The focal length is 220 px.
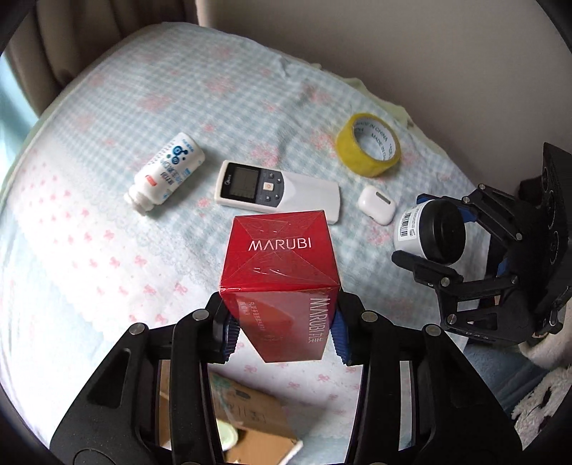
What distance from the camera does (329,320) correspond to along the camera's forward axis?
91 millimetres

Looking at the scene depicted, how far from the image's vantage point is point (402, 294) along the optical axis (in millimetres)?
292

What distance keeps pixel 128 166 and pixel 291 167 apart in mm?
257

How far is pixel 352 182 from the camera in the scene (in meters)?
0.320

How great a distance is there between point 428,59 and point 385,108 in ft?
0.858

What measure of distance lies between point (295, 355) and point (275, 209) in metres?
0.181

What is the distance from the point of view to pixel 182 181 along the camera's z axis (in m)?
0.279

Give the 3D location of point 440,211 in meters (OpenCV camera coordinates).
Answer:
(0.136, -0.009, 0.161)

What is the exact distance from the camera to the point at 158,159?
0.762 ft

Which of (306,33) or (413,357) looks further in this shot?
(306,33)

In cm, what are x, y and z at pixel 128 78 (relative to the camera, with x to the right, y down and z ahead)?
(-33.7, -30.8, 30.4)

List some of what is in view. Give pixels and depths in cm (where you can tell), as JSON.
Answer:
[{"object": "yellow tape roll", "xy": [368, 142], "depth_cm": 34.4}, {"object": "red MARUBI box", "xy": [279, 257], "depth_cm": 8.6}, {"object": "jar", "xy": [408, 225]}, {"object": "white remote", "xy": [279, 189], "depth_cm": 27.8}, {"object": "white bottle", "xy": [164, 175], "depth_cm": 23.8}, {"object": "white earbud case", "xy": [377, 205], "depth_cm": 31.4}]

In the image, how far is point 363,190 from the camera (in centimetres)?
31.7

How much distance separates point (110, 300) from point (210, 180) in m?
0.230

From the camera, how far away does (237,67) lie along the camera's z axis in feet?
1.142

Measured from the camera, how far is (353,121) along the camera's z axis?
296 millimetres

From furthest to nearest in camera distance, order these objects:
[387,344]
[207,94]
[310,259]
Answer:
[207,94], [310,259], [387,344]

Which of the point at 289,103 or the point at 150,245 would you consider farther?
the point at 289,103
